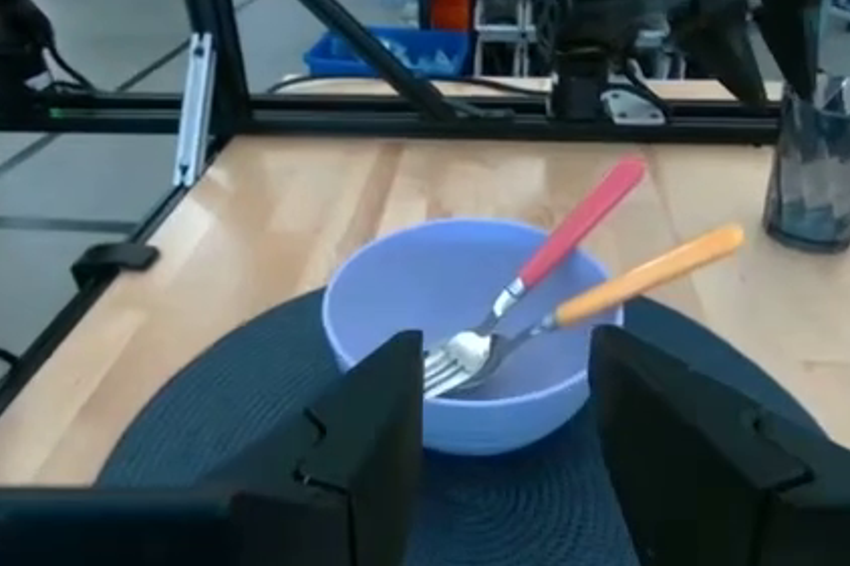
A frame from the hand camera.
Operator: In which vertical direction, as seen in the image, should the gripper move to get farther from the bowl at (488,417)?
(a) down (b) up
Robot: b
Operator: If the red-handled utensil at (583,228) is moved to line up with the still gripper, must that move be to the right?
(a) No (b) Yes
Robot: a
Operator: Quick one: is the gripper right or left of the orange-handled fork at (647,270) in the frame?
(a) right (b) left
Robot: b
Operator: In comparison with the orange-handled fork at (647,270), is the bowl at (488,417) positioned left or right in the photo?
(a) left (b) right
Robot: a
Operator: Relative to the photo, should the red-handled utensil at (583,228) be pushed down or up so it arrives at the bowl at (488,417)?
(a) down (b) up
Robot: a
